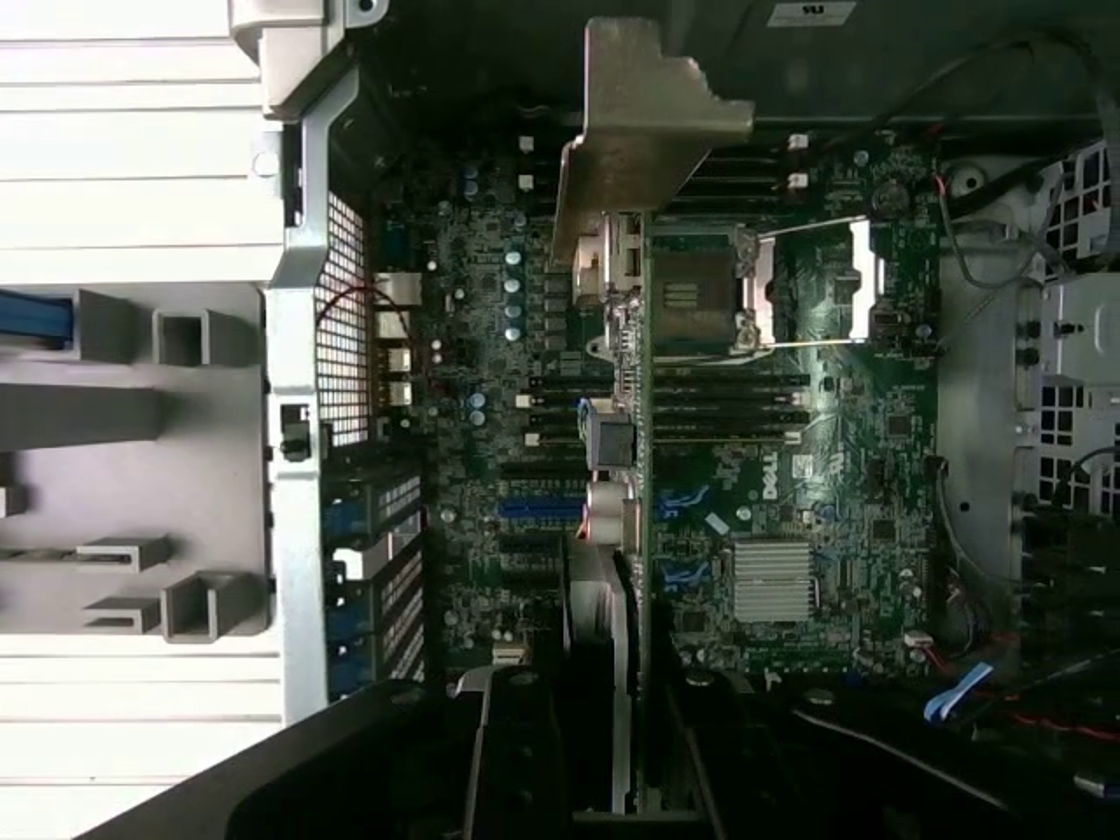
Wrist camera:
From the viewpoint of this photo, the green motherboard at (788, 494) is 38.2cm away.
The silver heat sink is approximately 4.3cm in width.
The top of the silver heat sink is 1.7cm above the table.
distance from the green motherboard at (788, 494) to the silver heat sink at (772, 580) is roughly 4.8cm
